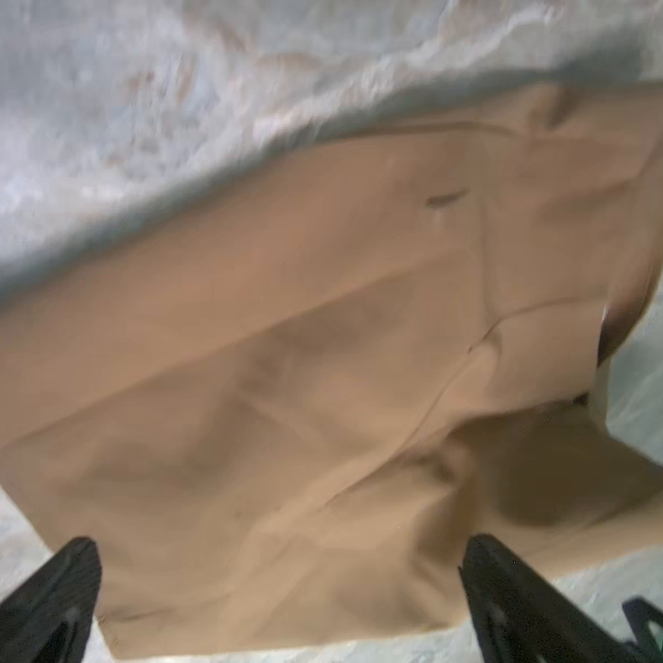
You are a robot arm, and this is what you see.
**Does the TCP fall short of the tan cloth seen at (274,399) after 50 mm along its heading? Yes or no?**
Yes.

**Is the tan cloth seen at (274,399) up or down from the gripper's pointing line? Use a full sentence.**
To aim directly at the tan cloth seen at (274,399), the end effector must shift, in its own frame, down.

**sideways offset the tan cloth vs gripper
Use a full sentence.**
Measured left/right from the fingertips, the tan cloth sits 5 mm to the left.

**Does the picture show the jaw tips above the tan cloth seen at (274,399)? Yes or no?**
No.

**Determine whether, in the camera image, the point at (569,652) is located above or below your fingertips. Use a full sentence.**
The point at (569,652) appears below the fingertips in the camera image.

